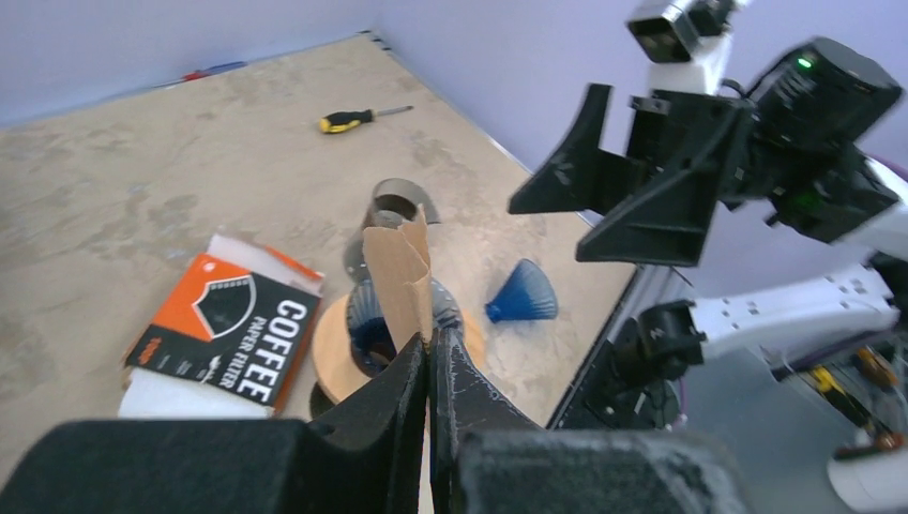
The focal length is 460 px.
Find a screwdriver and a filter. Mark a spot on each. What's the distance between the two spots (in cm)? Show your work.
Screwdriver: pixel (338, 122), depth ≈ 71.1 cm
Filter: pixel (525, 302), depth ≈ 61.8 cm
Difference across the image ≈ 38.5 cm
Depth difference = 71.1 − 61.8 = 9.3 cm
Straight-line distance = √(difference across the image² + depth difference²) = √(38.5² + 9.3²) = 39.6 cm
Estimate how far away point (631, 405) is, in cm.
63.7
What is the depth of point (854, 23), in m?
0.56
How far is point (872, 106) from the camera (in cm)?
28.2
